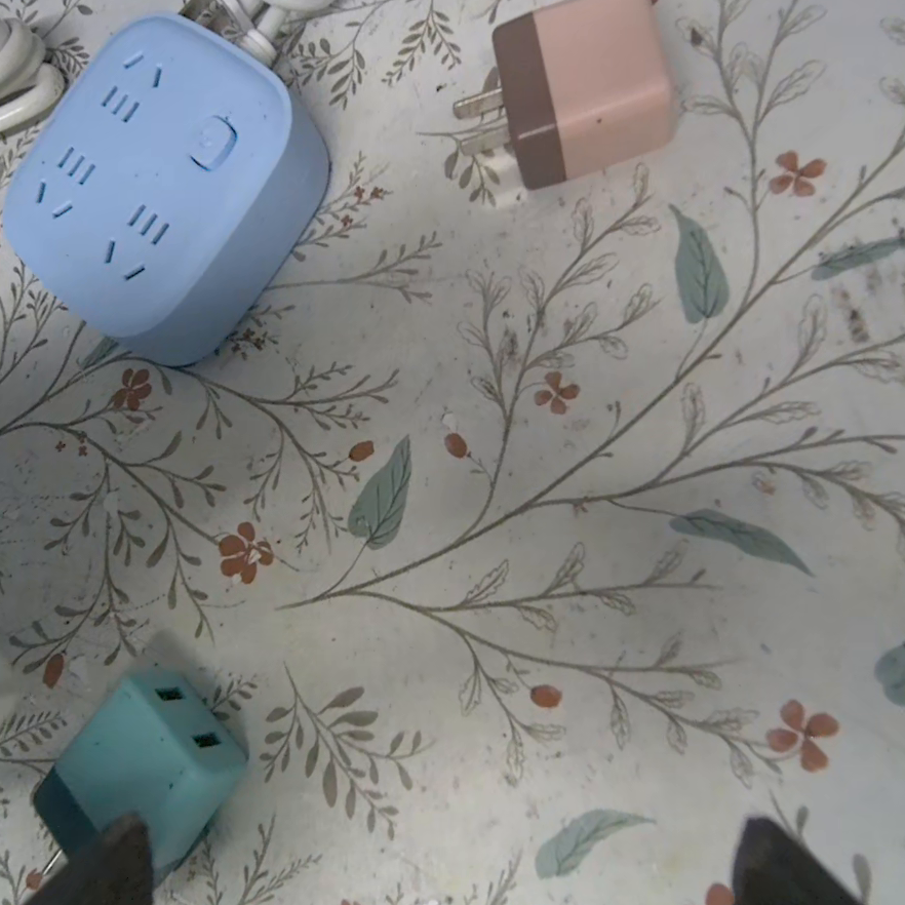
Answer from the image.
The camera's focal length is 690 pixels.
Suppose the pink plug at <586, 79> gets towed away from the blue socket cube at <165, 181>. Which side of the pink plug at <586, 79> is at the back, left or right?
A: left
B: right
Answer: A
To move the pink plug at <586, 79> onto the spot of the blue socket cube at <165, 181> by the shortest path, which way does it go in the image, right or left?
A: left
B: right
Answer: A
